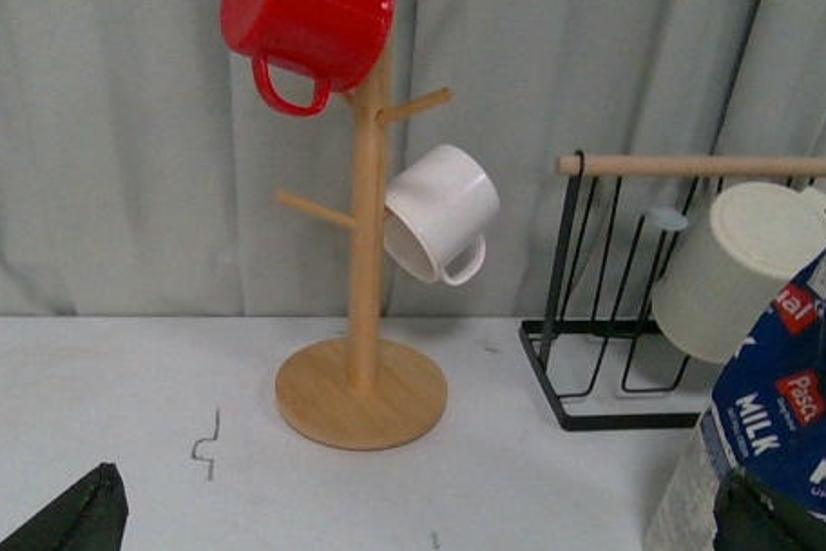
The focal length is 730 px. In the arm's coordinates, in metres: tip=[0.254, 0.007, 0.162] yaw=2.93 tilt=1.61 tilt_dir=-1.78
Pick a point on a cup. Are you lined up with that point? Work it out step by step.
Cup: pixel (442, 200)
Going straight down, the gripper lands: below the image
Gap right in the image ≈ 0.062 m
Gap up in the image ≈ 0.365 m
Image right, in the arm's axes = (cos(yaw), sin(yaw)) = (cos(2.93), sin(2.93)) = (-0.978, 0.210)
Image up, in the arm's axes = (-sin(yaw), cos(yaw)) = (-0.210, -0.978)
Move = gap right * image right + gap up * image up = 0.062 * (-0.978, 0.210) + 0.365 * (-0.210, -0.978) = (-0.137, -0.344) m
Target = tip + move = (0.254, 0.007) + (-0.137, -0.344) = (0.117, -0.337) m
Distance to move = sqrt((-0.137)^2 + (-0.344)^2) = 0.370 m
Lined up (within 0.02 m)? 0.370 >= 0.02, so no
